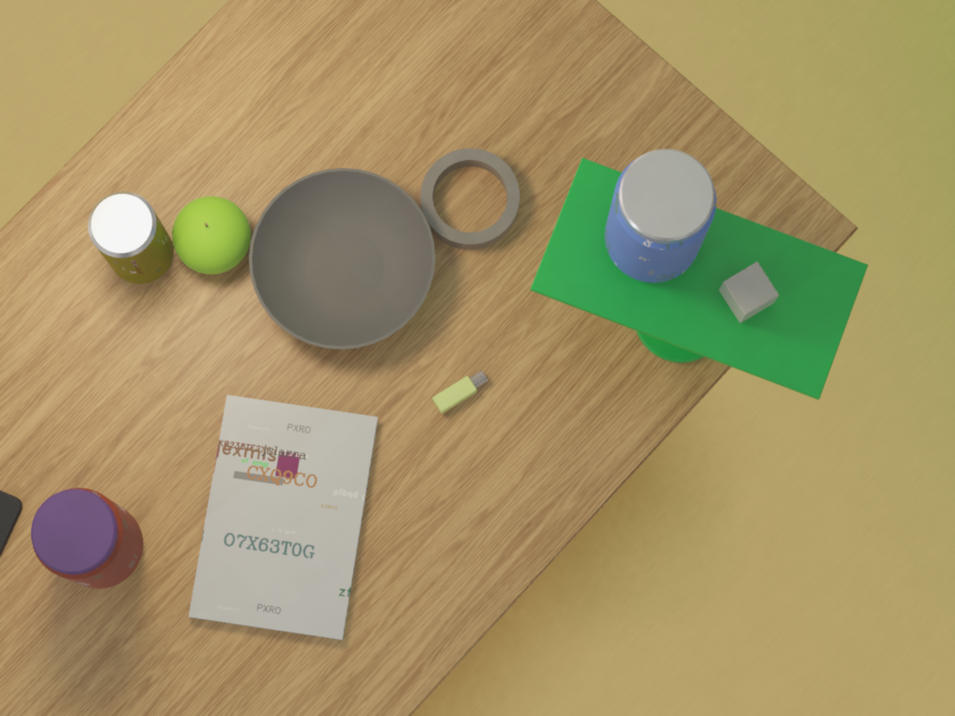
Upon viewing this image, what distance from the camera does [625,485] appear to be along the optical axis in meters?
2.813

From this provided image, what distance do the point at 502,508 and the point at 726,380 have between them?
0.874 m

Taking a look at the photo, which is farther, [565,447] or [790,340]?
[565,447]

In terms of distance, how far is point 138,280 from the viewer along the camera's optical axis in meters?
2.059

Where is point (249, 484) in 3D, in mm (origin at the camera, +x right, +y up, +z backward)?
(-226, -126, -2030)

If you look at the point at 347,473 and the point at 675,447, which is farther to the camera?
the point at 675,447

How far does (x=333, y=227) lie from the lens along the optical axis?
2086 millimetres

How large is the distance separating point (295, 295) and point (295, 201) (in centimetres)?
9.5

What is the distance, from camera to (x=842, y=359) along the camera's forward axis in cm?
284.6

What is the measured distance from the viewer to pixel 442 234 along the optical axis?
2.064 m

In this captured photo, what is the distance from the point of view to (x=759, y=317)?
1.886 meters

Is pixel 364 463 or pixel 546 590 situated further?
pixel 546 590

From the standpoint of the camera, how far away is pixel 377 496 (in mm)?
2039

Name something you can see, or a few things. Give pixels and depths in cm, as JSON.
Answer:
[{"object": "bowl", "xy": [341, 258], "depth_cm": 208.0}, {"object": "jar", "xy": [87, 538], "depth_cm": 188.6}]

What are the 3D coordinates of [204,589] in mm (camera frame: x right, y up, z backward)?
(-268, -227, -2011)

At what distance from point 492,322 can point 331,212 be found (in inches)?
7.82

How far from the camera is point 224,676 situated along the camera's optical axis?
2.006 m

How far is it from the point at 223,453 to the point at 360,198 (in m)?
0.292
